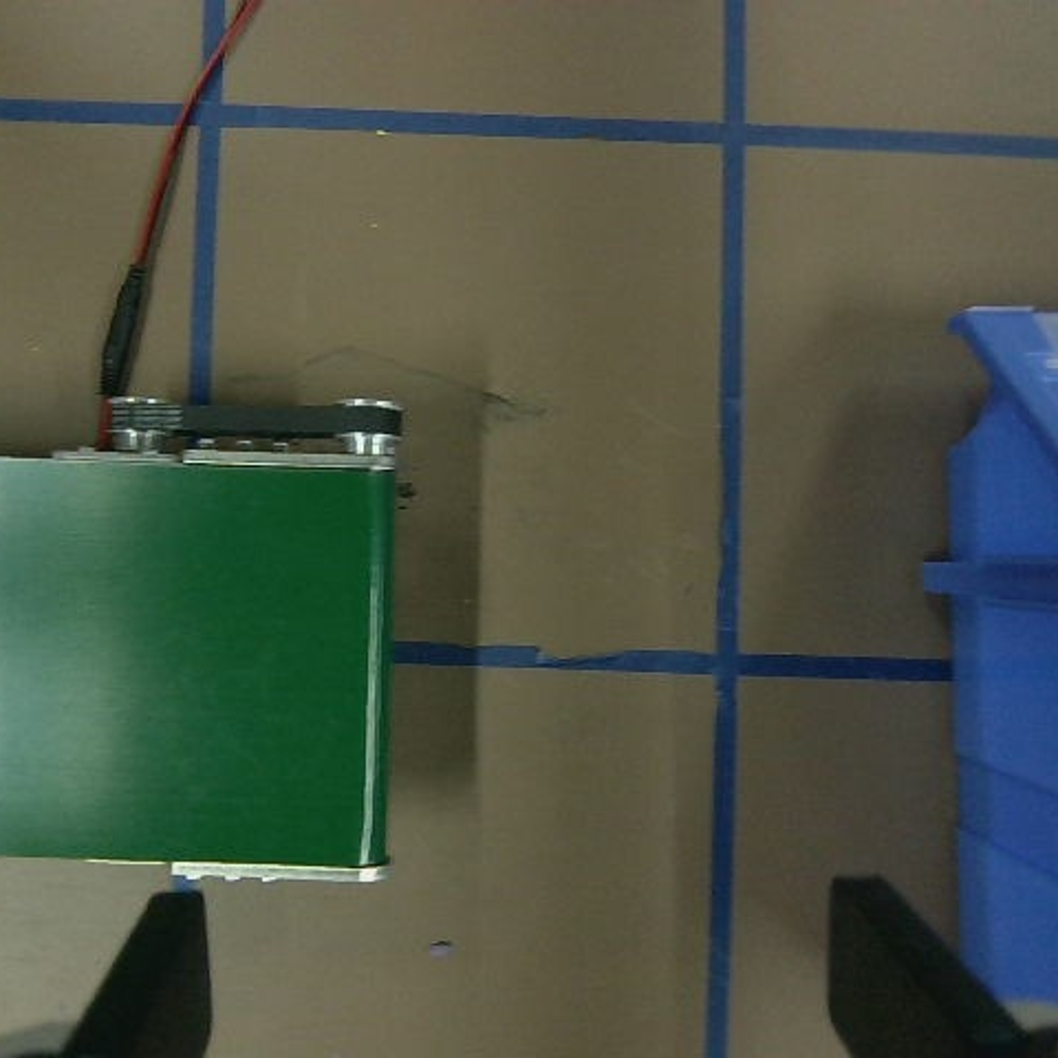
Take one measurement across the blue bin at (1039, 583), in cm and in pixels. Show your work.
Actual span ≈ 27.0 cm
Edge pixels: (1029, 311), (1029, 997)
Apparent span = 997 - 311 = 686 px
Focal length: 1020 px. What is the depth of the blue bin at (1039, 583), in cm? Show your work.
Distance = focal length * actual span / apparent span = 1020 * 27.0 / 686 = 40.1 cm
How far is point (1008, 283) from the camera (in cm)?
45.8
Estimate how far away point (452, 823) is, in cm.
44.9
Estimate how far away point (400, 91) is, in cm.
45.6
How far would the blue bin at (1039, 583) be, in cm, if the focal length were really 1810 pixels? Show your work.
Distance = focal length * actual span / apparent span = 1810 * 27.0 / 686 = 71.2 cm
